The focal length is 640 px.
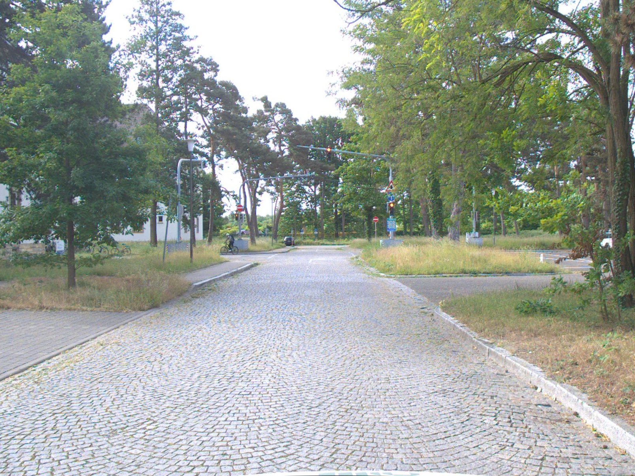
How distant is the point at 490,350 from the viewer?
8583 mm

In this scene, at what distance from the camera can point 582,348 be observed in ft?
23.4

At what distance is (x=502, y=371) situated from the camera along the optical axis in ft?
23.5

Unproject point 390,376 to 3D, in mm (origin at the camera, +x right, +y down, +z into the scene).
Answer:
(789, 1424, 6917)

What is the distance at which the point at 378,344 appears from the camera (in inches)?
353

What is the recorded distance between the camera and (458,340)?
987 centimetres

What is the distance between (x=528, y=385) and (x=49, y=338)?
7.58m

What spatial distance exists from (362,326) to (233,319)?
253 centimetres

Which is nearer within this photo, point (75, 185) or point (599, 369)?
point (599, 369)

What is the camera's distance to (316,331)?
1025 cm

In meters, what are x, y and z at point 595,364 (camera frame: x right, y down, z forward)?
(2.82, 1.22, 6.43)

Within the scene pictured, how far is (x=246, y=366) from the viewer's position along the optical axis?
298 inches

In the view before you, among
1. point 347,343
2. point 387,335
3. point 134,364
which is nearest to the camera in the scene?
point 134,364

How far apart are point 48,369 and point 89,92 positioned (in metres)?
9.73

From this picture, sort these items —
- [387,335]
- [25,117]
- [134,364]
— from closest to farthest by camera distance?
1. [134,364]
2. [387,335]
3. [25,117]

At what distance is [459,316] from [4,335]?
7.74m

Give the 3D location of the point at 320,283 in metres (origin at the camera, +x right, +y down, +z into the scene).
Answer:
(0.09, 1.35, 20.20)

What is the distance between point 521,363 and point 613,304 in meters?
3.18

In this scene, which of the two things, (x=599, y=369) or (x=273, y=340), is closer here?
(x=599, y=369)

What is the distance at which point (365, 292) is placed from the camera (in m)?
17.2

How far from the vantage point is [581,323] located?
363 inches

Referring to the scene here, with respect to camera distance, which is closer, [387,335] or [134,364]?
[134,364]

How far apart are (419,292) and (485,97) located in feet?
18.1
